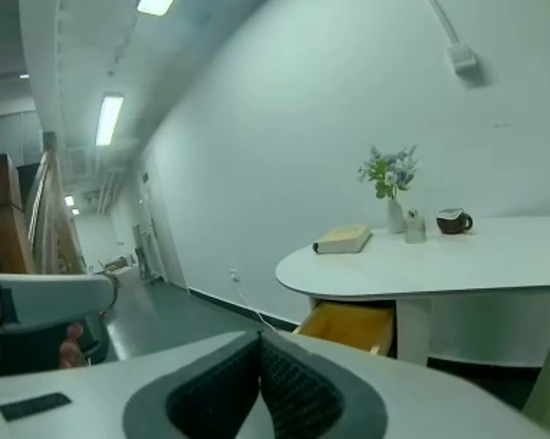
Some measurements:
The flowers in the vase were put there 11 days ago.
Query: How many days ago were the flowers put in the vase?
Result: 11 days ago
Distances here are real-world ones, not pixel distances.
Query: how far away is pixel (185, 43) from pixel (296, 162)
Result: Approx. 1.63 meters
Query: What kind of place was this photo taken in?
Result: An indoor room with white walls
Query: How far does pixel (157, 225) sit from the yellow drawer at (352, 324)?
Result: Approx. 3.15 meters
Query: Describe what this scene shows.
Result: A gripper is at the bottom of the view, in front of a white table with a rounded end. On the table are a thick book, a vase of flowers, a small glass container and a dark mug, and a yellowish drawer hangs open below. To the left, a long room with a dark green floor and ceiling lights stretches into the background.
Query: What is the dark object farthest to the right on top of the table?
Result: A dark mug
